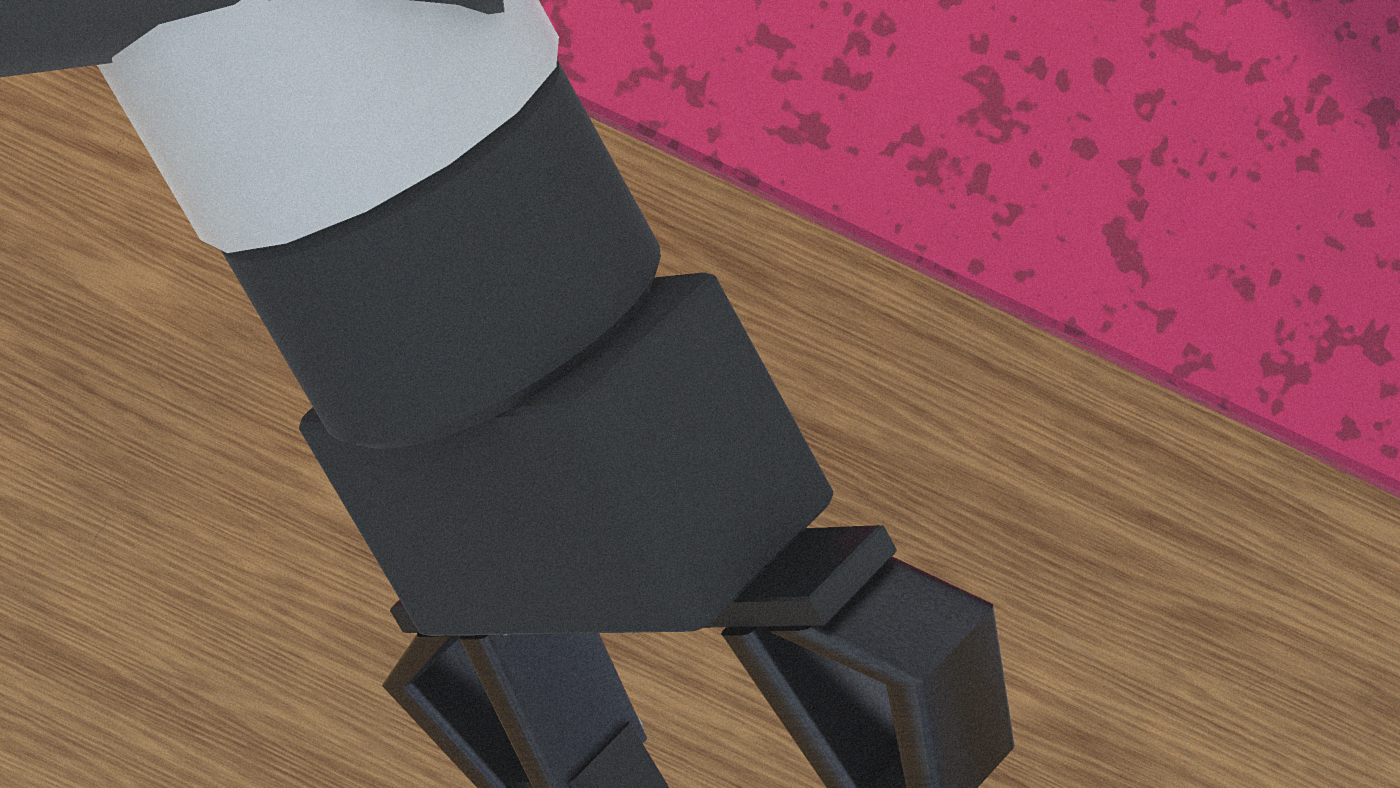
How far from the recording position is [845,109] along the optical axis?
111.1 centimetres

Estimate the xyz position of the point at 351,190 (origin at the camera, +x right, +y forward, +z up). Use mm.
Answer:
(-56, 757, 33)

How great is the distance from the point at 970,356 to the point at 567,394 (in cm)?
119.6

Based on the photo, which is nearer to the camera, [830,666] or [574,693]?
[830,666]

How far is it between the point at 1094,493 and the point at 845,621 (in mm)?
1188

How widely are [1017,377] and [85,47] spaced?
1.226 m

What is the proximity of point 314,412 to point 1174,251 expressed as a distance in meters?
0.341

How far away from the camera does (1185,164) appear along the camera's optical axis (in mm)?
1111

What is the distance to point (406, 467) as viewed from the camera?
806 millimetres

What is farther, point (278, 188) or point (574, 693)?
point (574, 693)

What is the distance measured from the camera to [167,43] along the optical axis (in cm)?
75.1

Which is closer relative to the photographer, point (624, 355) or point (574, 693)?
point (624, 355)

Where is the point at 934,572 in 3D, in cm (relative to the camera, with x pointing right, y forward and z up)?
(9.8, 195.7, -7.4)

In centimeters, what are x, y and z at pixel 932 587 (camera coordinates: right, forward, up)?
(3.9, 78.3, -3.2)

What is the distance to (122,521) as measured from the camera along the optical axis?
1.957 metres

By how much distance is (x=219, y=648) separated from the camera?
1.956 m

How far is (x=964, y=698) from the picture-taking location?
780 mm

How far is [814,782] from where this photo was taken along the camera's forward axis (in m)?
1.955

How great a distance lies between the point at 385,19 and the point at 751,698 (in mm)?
1222

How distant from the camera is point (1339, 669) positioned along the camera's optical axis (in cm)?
195.6

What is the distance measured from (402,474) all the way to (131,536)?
116.4cm
